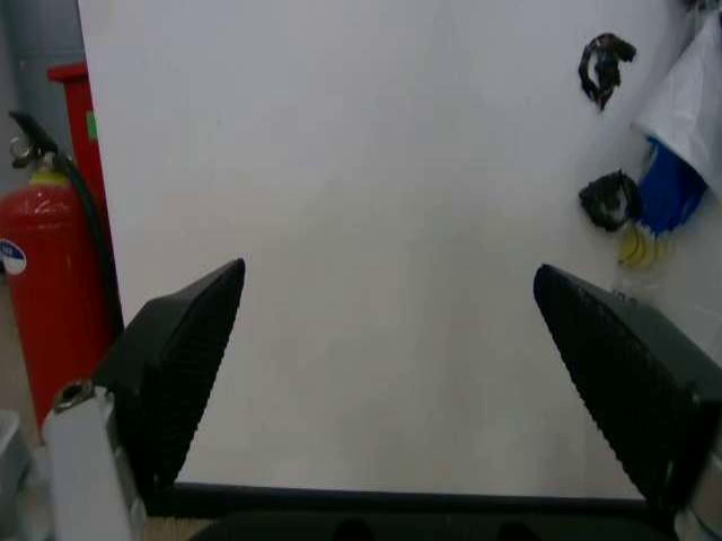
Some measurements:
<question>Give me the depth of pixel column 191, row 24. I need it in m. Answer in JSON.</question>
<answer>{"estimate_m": 0.481}</answer>
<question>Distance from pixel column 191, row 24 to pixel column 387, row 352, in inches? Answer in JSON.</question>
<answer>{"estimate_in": 16.9}</answer>
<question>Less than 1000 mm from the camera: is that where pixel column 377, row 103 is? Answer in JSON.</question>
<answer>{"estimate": true}</answer>
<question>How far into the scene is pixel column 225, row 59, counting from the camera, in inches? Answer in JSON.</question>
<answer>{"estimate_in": 19.2}</answer>
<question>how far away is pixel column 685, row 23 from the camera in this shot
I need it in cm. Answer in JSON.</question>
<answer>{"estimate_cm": 44.6}</answer>
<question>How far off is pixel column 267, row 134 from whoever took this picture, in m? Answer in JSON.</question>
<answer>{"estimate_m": 0.500}</answer>
